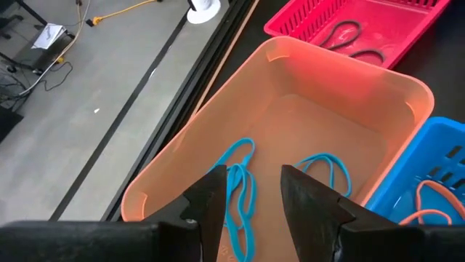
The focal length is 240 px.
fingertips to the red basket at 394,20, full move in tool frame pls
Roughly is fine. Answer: It's 156 mm right, 83 mm up and 172 mm forward.
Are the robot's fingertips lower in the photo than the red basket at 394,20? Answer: Yes.
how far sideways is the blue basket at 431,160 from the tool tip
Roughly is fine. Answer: 119 mm right.
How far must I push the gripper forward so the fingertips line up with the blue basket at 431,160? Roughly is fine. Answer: Looks like 41 mm.
